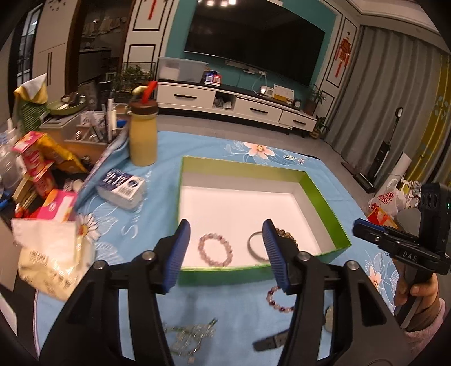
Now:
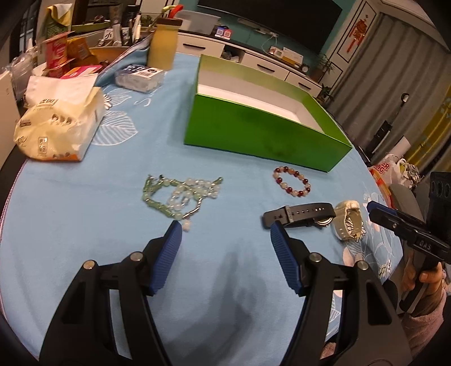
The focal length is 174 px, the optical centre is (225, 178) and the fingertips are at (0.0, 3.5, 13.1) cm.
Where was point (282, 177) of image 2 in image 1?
[275, 300]
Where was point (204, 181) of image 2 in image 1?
[201, 324]
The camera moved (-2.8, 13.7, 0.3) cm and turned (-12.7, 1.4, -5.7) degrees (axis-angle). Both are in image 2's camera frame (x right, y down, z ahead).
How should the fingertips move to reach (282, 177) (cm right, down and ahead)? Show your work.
Same point in image 1: (275, 300)
Lens distortion: too large to triangulate
Depth by eye ≈ 24.2 cm
Right of the camera ≈ 8.3 cm
Down from the camera ≈ -0.1 cm
From the fingertips = (right, down, depth) − fingertips = (8.3, -0.1, 24.2) − (0.0, 3.5, 13.1) = (8.3, -3.6, 11.1) cm
Would the fingertips close on that exact spot? no
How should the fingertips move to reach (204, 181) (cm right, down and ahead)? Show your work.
Same point in image 1: (201, 324)
Lens distortion: too large to triangulate
Depth by eye ≈ 19.1 cm
Right of the camera = (x − centre x) × depth ÷ focal length = (204 − 225) × 19.1 ÷ 174 = -2.3 cm
Down from the camera = (y − centre y) × depth ÷ focal length = (181 − 178) × 19.1 ÷ 174 = 0.3 cm
From the fingertips = (right, down, depth) − fingertips = (-2.3, 0.3, 19.1) − (0.0, 3.5, 13.1) = (-2.3, -3.2, 6.0) cm
Would the fingertips close on that exact spot? no
